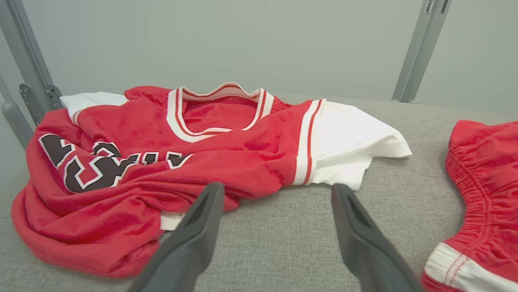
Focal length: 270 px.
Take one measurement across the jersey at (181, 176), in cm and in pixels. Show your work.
Actual size ≈ 33.1 cm
Edges: (19, 195), (409, 150)
Size in the image = √((409 - 19)² + (195 - 150)²) = 393 px
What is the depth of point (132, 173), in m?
0.197
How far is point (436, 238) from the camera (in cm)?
19.9
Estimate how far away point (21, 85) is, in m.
0.566
